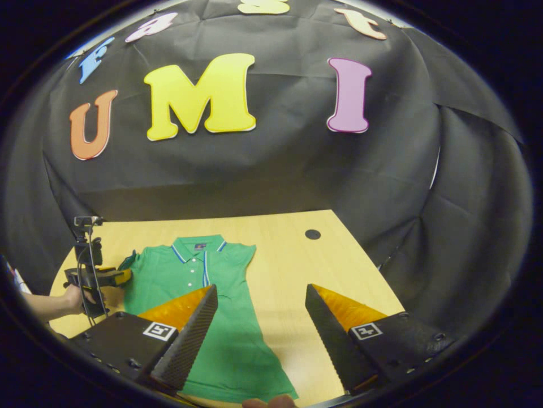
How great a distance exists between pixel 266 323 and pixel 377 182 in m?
0.640

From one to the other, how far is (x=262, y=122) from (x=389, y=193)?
0.564 m

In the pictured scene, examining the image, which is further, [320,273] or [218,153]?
[218,153]

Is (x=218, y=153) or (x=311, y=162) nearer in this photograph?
(x=218, y=153)

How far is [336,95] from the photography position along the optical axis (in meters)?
0.433

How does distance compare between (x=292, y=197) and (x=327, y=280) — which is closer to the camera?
(x=327, y=280)

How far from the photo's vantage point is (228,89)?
0.406 meters

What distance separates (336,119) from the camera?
1.571 feet

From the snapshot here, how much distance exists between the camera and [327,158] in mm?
569

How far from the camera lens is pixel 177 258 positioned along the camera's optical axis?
17.64 inches

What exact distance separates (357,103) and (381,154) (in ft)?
0.742

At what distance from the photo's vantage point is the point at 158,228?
0.585 meters

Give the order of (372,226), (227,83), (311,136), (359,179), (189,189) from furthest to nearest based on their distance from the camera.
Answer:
1. (372,226)
2. (359,179)
3. (189,189)
4. (311,136)
5. (227,83)

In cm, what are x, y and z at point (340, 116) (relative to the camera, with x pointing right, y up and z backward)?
(21.8, 30.7, -47.3)

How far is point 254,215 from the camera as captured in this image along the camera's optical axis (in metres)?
0.689

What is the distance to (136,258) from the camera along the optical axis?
16.59 inches

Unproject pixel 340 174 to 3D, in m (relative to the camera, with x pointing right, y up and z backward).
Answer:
(0.249, 0.120, -0.616)

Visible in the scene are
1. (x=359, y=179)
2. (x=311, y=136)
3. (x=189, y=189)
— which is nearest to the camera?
(x=311, y=136)

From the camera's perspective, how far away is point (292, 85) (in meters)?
0.417

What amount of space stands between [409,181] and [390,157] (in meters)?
0.150

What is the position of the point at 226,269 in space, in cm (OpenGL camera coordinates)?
(-11.5, -19.3, -43.3)

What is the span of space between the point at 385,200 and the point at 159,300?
0.837 m

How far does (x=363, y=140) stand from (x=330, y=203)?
30.9cm
